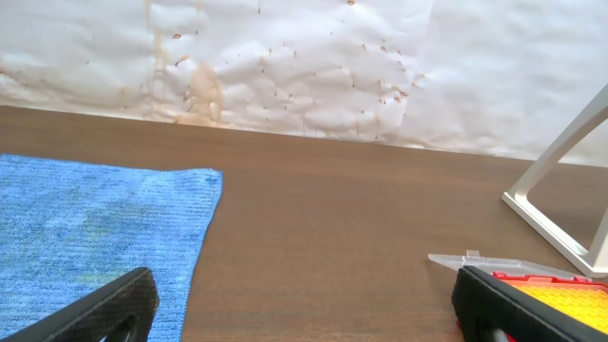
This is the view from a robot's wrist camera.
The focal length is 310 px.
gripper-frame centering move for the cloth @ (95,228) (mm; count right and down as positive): -229, 127
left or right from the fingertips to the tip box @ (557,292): right
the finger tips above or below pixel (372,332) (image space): above
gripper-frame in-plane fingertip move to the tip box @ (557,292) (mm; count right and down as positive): 219, 139
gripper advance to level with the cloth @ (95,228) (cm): 18
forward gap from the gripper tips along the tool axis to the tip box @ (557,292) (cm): 14
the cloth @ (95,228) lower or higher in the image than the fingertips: higher
